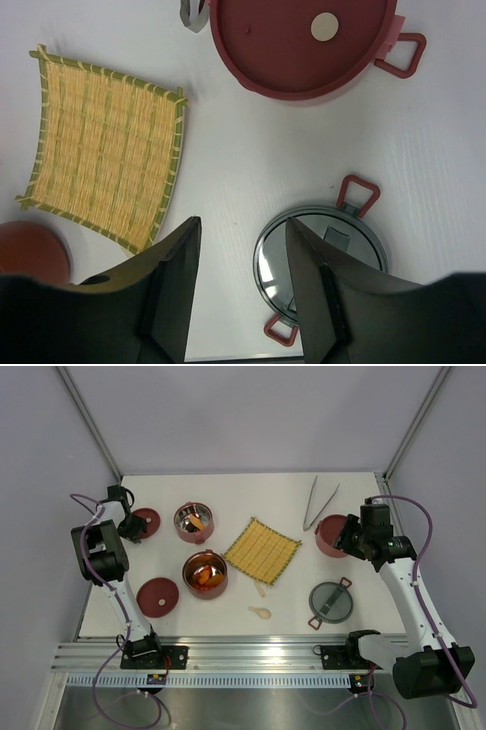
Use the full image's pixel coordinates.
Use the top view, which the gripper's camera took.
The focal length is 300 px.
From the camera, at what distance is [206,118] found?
1.115 ft

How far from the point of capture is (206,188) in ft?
1.16

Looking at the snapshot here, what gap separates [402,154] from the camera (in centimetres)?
28.9

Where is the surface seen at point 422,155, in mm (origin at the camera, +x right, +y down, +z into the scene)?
(170, -28, 284)

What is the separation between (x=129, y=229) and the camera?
0.38 metres

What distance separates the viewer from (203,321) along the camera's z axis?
388 millimetres

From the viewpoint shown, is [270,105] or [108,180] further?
[108,180]

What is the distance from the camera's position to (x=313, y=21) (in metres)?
0.23

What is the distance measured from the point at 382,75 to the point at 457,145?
95 millimetres

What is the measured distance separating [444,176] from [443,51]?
0.376 feet

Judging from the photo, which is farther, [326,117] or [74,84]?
[74,84]

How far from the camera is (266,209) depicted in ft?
1.11

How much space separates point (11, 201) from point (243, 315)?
393 mm

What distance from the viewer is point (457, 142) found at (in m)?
0.27

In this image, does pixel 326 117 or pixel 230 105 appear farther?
pixel 230 105

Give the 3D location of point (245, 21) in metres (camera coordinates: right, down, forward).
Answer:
(0.000, -0.138, 0.249)

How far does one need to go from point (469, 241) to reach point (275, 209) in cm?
19.2
